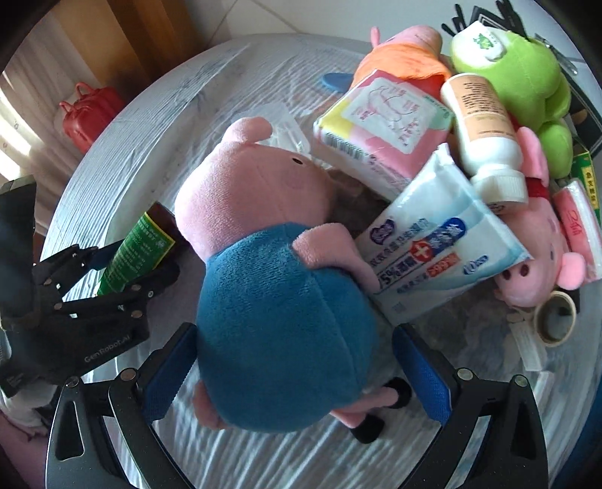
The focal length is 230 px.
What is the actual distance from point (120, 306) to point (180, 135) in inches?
8.72

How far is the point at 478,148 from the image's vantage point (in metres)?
0.098

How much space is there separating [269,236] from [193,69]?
1.464ft

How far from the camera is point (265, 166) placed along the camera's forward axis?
10.9 cm

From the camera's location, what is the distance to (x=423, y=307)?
0.413 ft

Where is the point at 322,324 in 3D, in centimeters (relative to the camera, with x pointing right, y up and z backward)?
(1.0, -2.5, -8.4)

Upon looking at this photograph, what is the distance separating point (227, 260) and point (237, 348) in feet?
0.126

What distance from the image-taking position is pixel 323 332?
0.273 feet

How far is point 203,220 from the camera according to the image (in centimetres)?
10.7

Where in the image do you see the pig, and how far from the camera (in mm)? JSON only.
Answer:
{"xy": [271, 301], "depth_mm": 89}

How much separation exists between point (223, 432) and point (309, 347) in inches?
5.71

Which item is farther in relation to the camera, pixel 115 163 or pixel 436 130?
pixel 115 163

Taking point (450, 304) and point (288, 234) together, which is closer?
point (288, 234)

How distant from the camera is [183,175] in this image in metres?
0.219

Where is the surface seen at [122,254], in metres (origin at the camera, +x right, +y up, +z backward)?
(-0.138, 0.001, -0.147)

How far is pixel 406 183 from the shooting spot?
0.358 ft

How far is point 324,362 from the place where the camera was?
0.268 ft

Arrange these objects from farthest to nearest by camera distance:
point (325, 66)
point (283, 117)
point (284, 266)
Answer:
point (325, 66) → point (283, 117) → point (284, 266)
